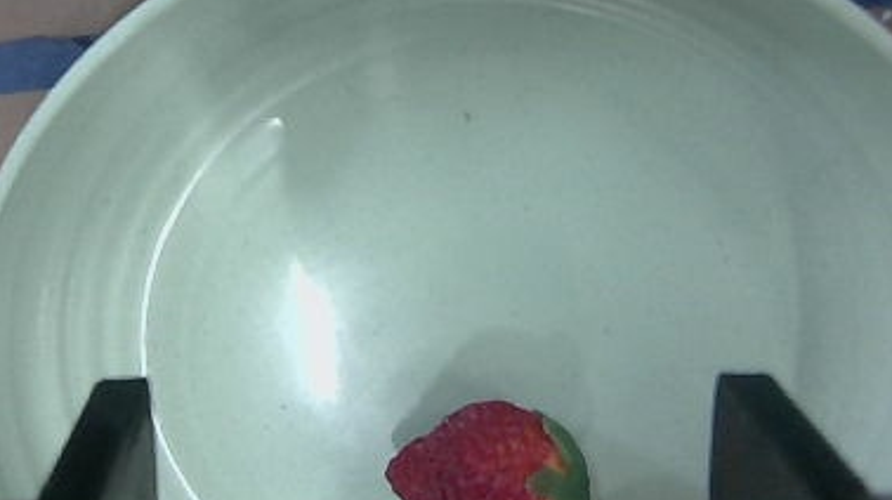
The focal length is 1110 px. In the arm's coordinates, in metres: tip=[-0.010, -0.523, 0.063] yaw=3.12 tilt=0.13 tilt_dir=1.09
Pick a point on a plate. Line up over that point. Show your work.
Plate: at (525, 128)
Spot straight below the gripper: (436, 250)
Error right in the image ≈ 0.016 m
Error up in the image ≈ 0.024 m
Image right, in the arm's axes = (cos(yaw), sin(yaw)) = (cos(3.12), sin(3.12)) = (-1.000, 0.022)
Image up, in the arm's axes = (-sin(yaw), cos(yaw)) = (-0.022, -1.000)
Move = error right × image right + error up × image up = 0.016 × (-1.000, 0.022) + 0.024 × (-0.022, -1.000) = (-0.017, -0.024) m
Target = tip + move = (-0.010, -0.523) + (-0.017, -0.024) = (-0.027, -0.547) m
Distance to move = √((-0.017)² + (-0.024)²) = 0.029 m
Lined up already (within 0.02 m)? 0.029 ≥ 0.02, so no
